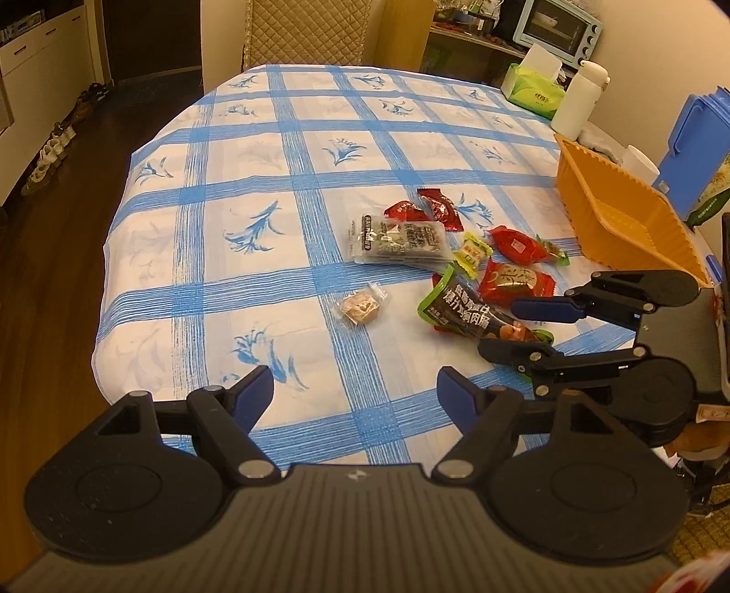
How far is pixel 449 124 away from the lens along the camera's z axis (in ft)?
1.536

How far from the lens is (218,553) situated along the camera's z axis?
0.121ft

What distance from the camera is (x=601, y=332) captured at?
279 mm

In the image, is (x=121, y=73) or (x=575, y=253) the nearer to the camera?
(x=575, y=253)

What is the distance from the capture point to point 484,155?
42.8 centimetres

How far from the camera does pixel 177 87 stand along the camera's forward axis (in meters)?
1.968

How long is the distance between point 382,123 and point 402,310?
0.298 m

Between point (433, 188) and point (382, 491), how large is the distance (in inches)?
12.70

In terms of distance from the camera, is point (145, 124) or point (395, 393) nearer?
point (395, 393)

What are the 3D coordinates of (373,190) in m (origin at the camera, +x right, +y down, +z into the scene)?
(0.018, -0.100, 0.336)

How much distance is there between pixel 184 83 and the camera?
2023 millimetres

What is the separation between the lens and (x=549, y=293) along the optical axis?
25.7cm

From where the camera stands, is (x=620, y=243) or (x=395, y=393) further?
(x=620, y=243)

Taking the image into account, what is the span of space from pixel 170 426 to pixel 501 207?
38.0 cm

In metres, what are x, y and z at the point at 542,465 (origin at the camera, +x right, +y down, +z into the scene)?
(0.038, 0.036, 0.055)

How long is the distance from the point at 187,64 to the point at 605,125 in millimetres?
2964

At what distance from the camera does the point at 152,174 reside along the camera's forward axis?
30.8 centimetres
